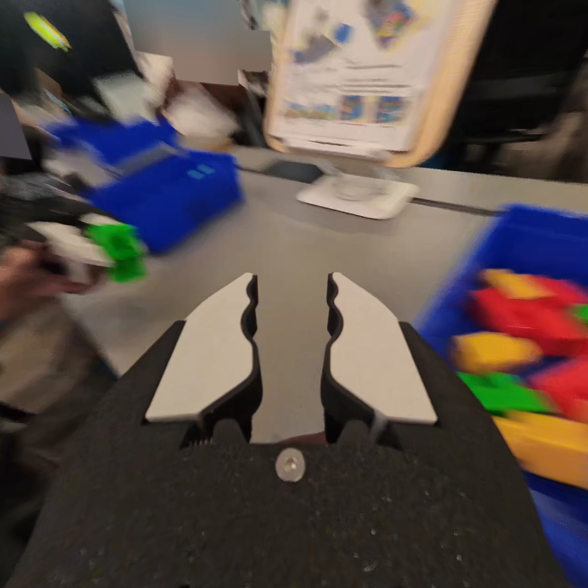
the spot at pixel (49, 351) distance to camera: 1380 mm
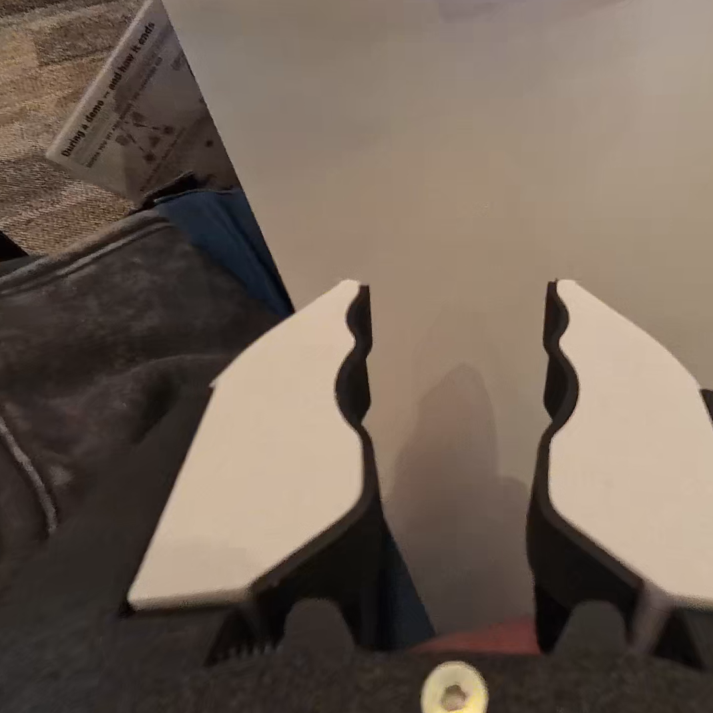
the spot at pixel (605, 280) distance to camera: 188 mm
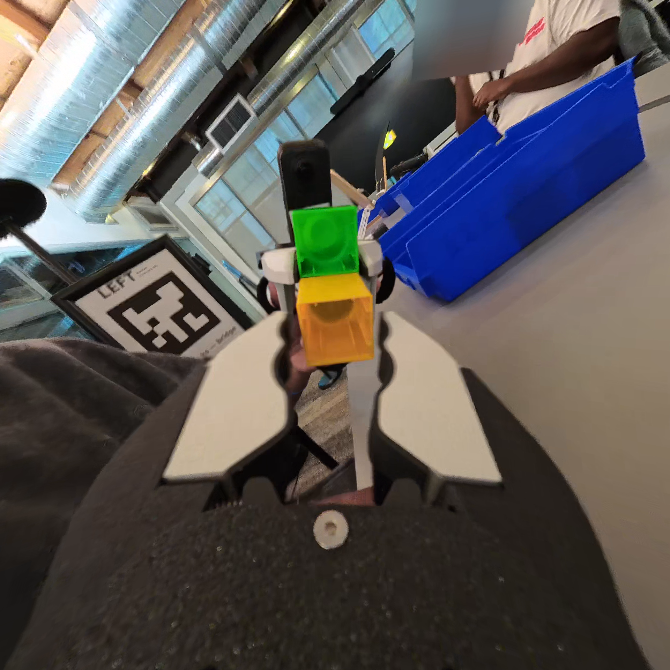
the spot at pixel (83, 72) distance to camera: 2008 mm
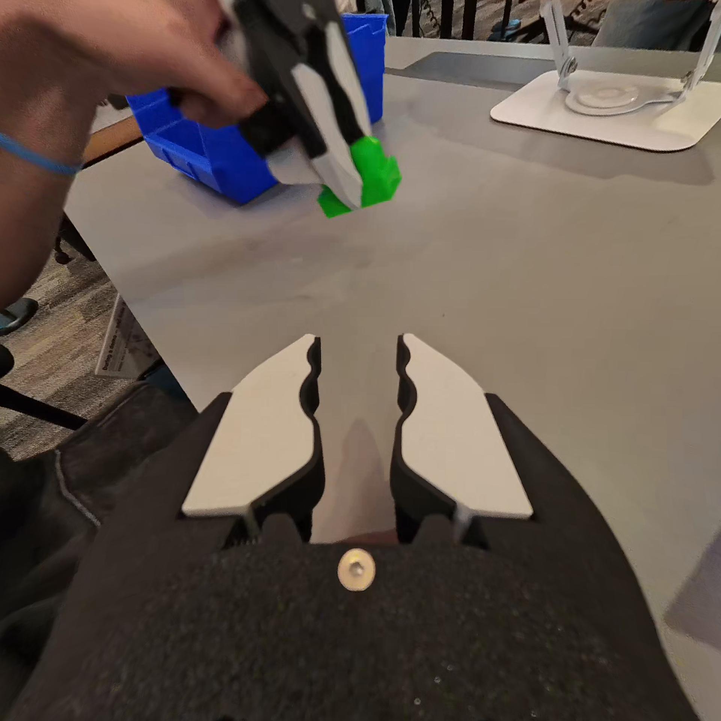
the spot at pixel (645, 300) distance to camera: 219 mm
